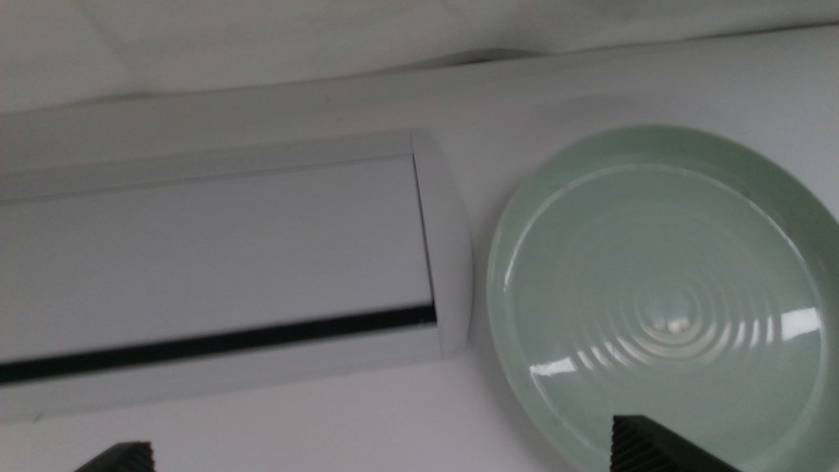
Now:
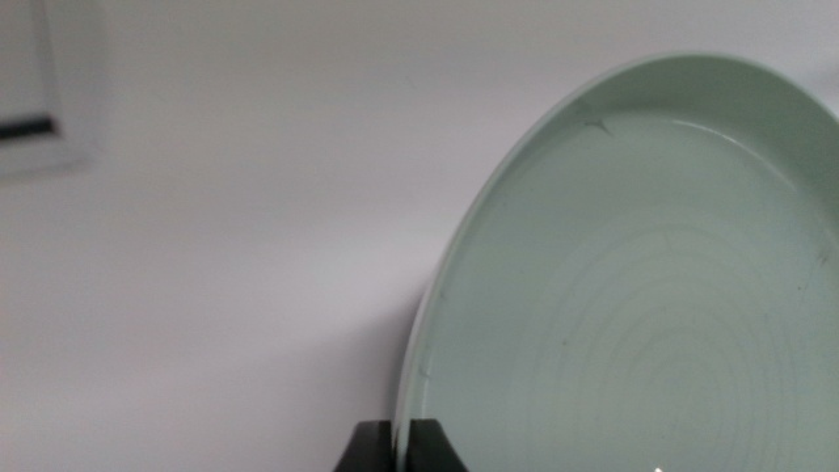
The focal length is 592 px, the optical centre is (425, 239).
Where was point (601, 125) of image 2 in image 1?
moved
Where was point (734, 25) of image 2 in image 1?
out of view
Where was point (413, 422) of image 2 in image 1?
on the gripper
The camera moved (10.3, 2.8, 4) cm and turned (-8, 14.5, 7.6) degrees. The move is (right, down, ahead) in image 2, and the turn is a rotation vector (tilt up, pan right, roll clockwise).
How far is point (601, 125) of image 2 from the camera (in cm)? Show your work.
Match in image 1: it moved, so can't triangulate
Depth by eye ≈ 14.0 cm
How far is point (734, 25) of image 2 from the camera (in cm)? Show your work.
Match in image 1: out of view, so can't triangulate
Depth by eye ≈ 29.9 cm
